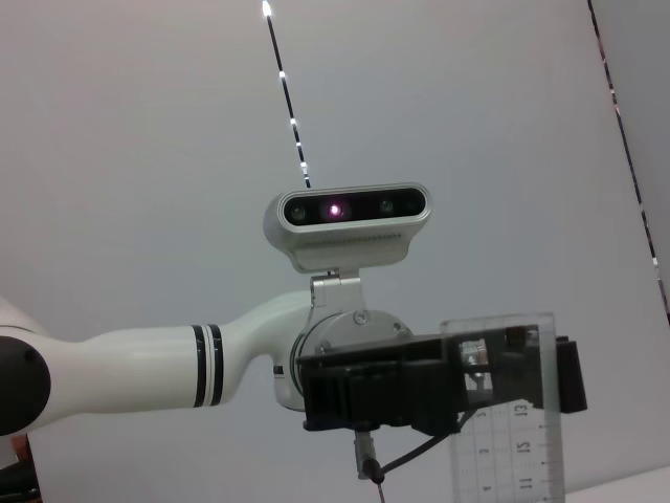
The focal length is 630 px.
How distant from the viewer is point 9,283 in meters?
0.760

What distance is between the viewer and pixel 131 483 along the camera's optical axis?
0.775m

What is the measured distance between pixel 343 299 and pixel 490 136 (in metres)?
0.441

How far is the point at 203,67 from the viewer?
794mm

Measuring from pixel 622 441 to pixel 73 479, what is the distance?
2.209 feet

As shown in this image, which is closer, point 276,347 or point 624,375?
point 276,347

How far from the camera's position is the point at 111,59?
786mm

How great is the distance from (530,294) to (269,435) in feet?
1.216

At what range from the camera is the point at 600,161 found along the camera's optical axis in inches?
31.58

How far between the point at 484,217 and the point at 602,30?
271mm

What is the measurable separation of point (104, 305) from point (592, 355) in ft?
1.987

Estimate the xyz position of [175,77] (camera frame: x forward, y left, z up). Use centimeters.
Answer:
(79.2, 20.7, 21.9)

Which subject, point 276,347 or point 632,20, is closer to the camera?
point 276,347

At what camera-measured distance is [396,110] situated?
80.2 centimetres

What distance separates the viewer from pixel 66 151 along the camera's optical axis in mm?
775

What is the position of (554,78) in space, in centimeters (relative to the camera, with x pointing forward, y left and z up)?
(80.3, -26.7, 22.0)

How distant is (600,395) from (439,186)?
331 millimetres

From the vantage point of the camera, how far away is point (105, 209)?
777mm

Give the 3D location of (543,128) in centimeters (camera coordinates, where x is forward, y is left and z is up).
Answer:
(80.3, -25.4, 15.7)

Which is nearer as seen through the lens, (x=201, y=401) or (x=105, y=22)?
(x=201, y=401)

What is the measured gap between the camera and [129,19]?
2.592 ft
